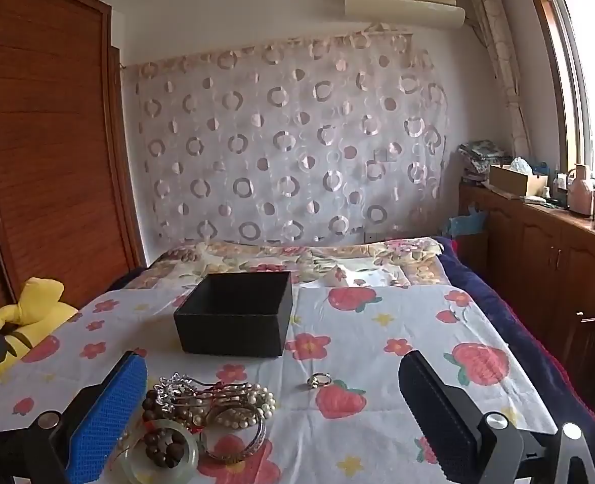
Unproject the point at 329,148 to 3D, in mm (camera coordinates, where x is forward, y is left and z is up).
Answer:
(2110, -229, 651)

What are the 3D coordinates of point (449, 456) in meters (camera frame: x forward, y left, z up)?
(0.062, -0.042, -0.056)

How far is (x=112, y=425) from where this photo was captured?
0.072 m

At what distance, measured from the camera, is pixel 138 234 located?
2305 mm

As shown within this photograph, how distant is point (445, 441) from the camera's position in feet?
0.214

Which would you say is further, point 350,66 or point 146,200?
point 146,200

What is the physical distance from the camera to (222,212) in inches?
89.59

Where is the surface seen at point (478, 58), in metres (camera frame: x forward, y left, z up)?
(1.816, -1.428, 1.448)

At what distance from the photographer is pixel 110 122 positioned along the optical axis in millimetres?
1202

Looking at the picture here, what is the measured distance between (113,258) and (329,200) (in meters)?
1.489

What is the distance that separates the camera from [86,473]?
51 mm

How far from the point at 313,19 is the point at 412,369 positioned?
242.3 centimetres

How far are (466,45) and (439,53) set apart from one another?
0.918 ft

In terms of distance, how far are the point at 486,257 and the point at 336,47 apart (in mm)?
1727

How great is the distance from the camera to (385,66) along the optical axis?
1.903 meters

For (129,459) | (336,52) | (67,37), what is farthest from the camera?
(336,52)

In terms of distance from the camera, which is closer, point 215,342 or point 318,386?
point 318,386

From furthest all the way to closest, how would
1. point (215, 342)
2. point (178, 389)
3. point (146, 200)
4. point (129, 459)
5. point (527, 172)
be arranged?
point (146, 200) > point (527, 172) > point (215, 342) > point (178, 389) > point (129, 459)

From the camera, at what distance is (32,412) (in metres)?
0.219

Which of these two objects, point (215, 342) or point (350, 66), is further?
point (350, 66)

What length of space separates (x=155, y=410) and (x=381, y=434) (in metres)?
0.208

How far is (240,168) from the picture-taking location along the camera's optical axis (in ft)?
7.146

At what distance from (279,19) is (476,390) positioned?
2.418 metres
